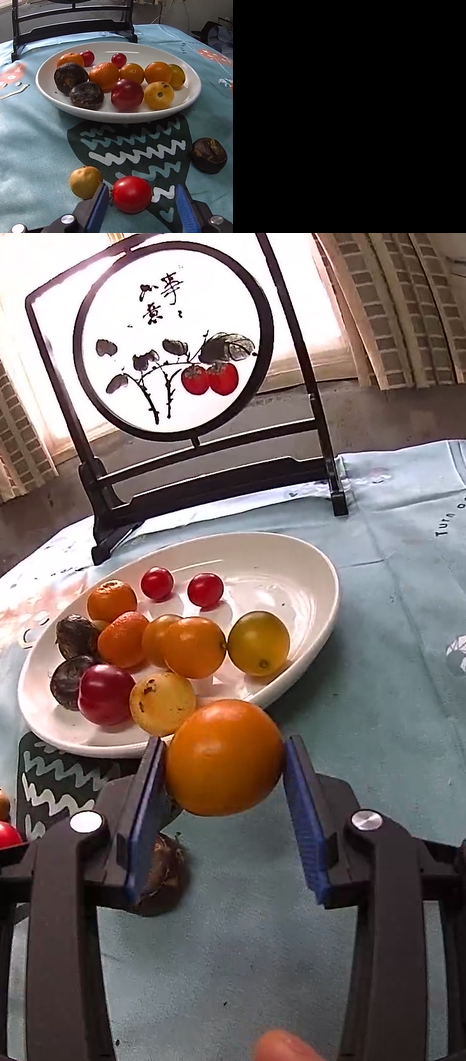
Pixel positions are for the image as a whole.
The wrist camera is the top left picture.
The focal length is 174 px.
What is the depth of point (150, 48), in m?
0.332
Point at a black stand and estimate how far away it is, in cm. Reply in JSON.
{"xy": [73, 27], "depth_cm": 39.6}
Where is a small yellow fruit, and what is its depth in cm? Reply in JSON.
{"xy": [85, 181], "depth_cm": 12.9}
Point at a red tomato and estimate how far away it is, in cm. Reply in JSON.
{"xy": [131, 194], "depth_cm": 12.7}
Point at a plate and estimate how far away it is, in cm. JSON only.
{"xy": [186, 101], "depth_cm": 21.2}
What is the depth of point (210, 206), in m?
0.150
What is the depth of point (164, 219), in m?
0.136
